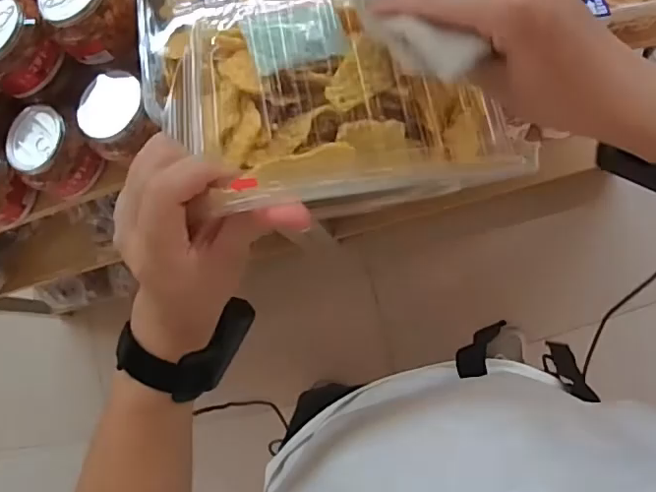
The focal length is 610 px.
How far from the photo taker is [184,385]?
1.200 feet

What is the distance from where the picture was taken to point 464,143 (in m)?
0.385

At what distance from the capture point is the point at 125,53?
2.191 feet

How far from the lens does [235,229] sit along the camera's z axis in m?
0.329

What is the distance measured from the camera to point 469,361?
0.502m

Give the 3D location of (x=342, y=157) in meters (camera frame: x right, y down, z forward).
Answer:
(0.008, -0.050, 0.341)

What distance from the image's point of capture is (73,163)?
663mm

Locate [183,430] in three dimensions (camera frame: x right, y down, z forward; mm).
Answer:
(-96, 122, 380)

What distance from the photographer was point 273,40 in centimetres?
32.3

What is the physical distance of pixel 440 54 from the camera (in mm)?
287

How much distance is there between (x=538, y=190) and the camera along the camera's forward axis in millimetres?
1335
